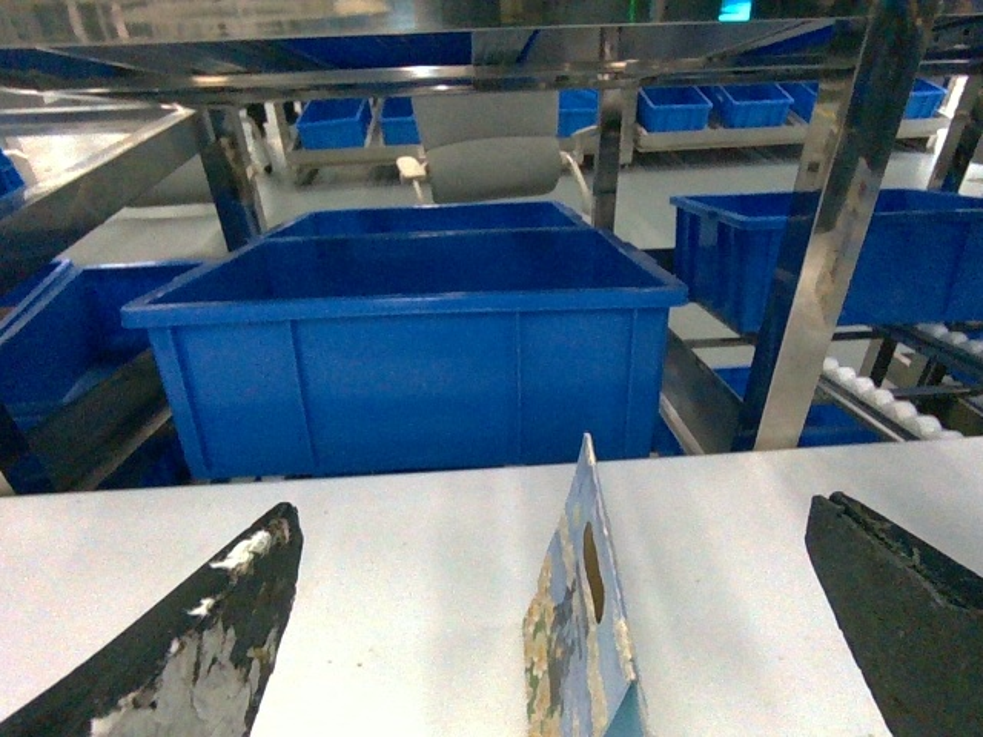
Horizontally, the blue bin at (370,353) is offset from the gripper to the left.
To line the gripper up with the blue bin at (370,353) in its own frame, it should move 12.0 cm to the left and 17.4 cm down.
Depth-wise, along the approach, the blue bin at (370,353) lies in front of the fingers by 38.7 cm.
